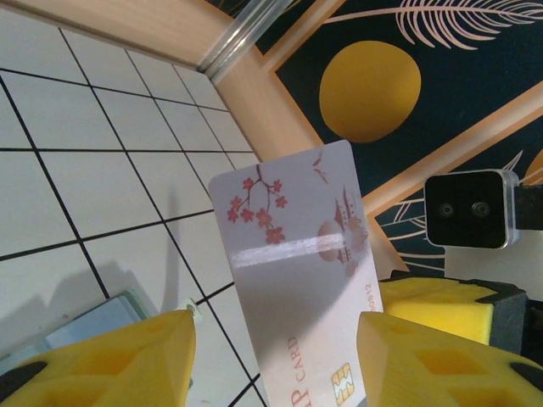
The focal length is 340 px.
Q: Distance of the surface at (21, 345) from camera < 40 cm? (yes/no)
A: yes
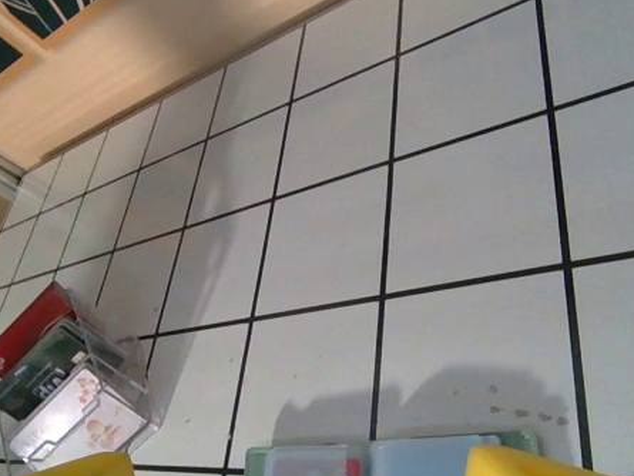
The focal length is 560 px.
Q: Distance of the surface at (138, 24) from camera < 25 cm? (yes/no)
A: no
